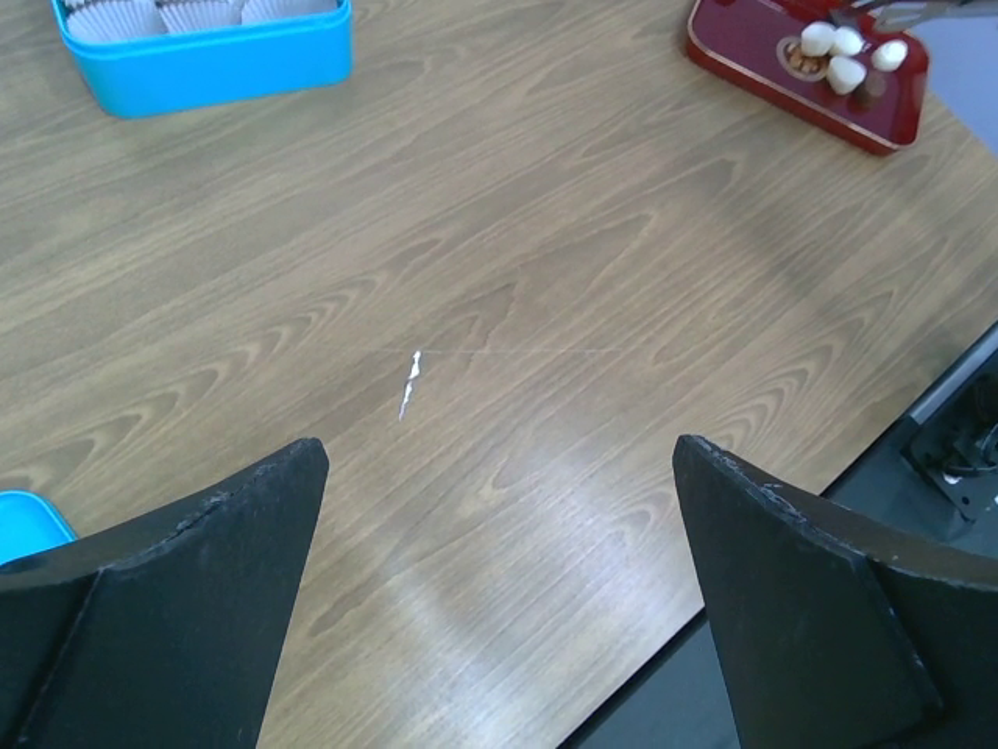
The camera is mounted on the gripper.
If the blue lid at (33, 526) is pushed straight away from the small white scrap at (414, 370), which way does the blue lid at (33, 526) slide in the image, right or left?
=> left
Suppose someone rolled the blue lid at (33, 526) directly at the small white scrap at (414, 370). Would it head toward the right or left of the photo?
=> right
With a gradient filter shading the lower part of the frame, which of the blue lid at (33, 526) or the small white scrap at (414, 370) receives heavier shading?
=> the blue lid
